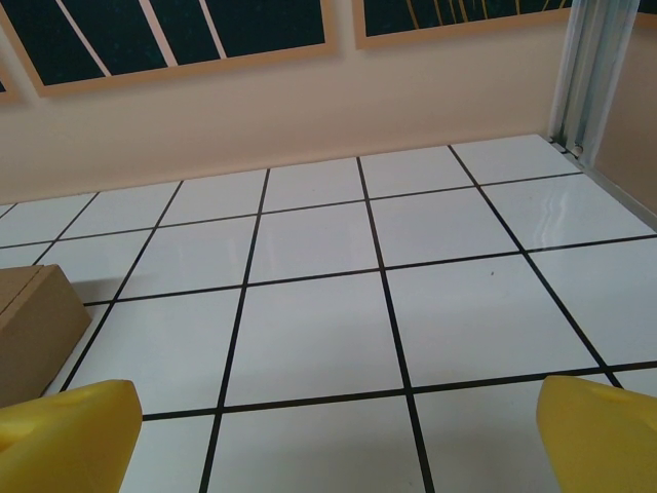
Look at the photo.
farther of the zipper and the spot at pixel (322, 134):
zipper not found
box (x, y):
(31, 329)
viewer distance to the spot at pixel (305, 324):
256 millimeters
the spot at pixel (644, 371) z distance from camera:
199 millimeters
